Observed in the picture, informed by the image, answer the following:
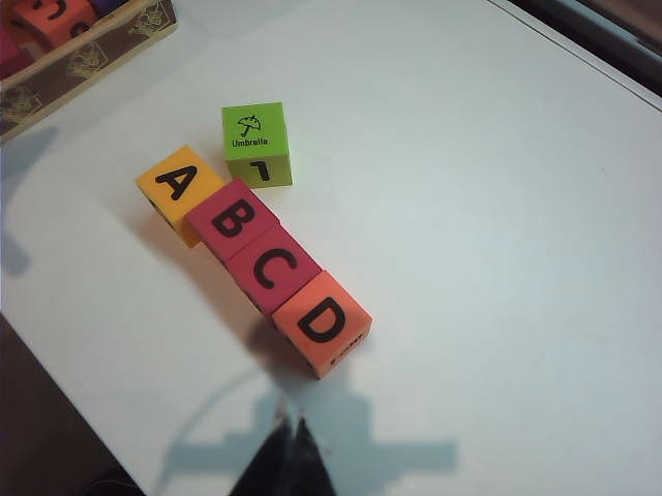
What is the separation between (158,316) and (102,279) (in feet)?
0.19

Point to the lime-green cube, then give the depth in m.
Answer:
(257,141), 0.381 m

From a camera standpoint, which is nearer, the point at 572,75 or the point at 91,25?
the point at 91,25

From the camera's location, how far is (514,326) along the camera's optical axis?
37.5 cm

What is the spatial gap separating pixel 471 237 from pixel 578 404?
5.95 inches

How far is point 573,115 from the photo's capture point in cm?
45.5

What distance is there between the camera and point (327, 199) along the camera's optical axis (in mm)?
417

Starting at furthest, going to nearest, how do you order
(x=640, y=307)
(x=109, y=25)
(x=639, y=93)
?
1. (x=639, y=93)
2. (x=109, y=25)
3. (x=640, y=307)

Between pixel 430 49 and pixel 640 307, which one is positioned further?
pixel 430 49

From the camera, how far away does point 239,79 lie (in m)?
0.47

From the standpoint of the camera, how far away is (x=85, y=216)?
16.03 inches

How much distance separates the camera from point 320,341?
318 millimetres

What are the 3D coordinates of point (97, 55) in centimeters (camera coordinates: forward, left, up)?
(44.9, 22.7, 18.2)

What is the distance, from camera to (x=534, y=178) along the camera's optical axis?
1.403ft

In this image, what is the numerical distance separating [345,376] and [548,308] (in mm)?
173

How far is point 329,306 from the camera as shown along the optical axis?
32.8 centimetres

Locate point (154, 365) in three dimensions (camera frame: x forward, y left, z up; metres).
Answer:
(0.360, 0.139, -0.091)

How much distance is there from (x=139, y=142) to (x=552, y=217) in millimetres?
379
